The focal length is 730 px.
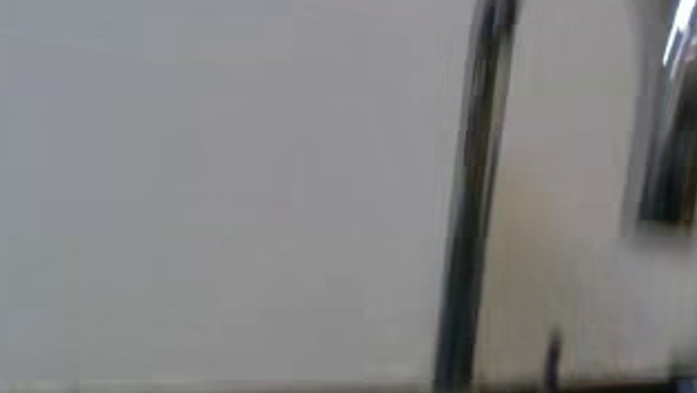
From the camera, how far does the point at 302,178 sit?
0.480m

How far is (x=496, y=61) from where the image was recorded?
0.371m

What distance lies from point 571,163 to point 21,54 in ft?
1.171

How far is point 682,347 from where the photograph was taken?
55.6 cm

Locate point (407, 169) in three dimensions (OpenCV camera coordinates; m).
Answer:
(0.041, -0.018, 0.488)

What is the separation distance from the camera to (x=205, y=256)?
0.484 metres

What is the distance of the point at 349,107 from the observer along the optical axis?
18.67 inches

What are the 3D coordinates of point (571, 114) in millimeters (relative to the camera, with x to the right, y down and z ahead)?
(157, -58, 498)

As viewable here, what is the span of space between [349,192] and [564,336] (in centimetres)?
20.5

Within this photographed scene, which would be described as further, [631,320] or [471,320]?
[631,320]

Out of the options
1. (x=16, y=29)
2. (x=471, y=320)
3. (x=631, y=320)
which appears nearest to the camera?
(x=471, y=320)

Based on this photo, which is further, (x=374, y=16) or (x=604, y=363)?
(x=604, y=363)

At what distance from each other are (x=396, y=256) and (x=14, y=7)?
0.273 metres

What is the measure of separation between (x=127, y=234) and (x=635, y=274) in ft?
1.195

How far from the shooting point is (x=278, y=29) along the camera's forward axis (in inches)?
18.04

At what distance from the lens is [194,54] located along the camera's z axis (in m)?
0.455

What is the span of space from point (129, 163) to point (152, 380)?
0.147 meters

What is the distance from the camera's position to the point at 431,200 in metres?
0.495

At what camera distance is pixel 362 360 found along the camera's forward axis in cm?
51.6

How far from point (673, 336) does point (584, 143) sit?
7.17 inches

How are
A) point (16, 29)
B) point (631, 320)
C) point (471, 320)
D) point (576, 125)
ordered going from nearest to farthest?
point (471, 320) → point (16, 29) → point (576, 125) → point (631, 320)

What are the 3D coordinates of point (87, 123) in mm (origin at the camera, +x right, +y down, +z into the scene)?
(-154, -43, 456)
